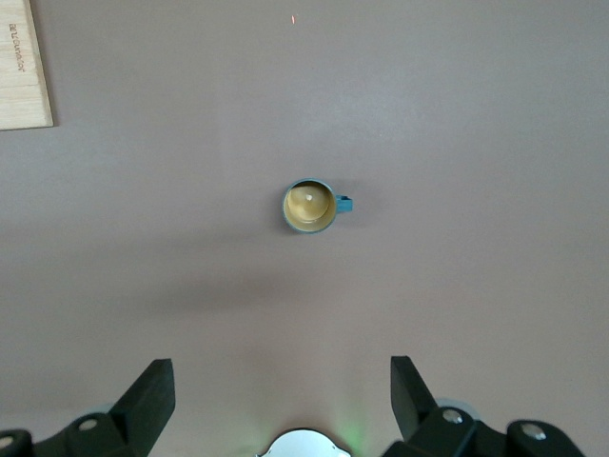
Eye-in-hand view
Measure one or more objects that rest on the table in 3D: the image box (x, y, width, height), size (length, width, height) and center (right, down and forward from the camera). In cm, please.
blue mug: [282, 178, 71, 56]; [10.2, 9.2, 3.8]; [1.4, -3.4, 62.0] cm

